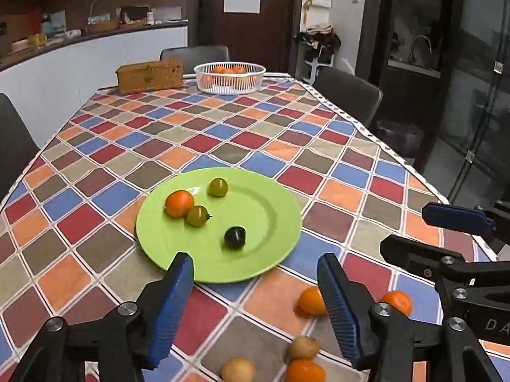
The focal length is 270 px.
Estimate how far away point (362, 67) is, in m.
1.76
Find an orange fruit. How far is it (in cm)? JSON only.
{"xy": [305, 375], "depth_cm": 18.0}
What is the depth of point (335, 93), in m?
0.84
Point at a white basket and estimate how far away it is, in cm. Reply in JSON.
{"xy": [211, 83], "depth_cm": 84.8}
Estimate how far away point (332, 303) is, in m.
0.10
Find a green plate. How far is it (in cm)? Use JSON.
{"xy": [257, 203], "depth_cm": 39.2}
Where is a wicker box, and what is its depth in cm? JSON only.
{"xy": [153, 75], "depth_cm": 86.2}
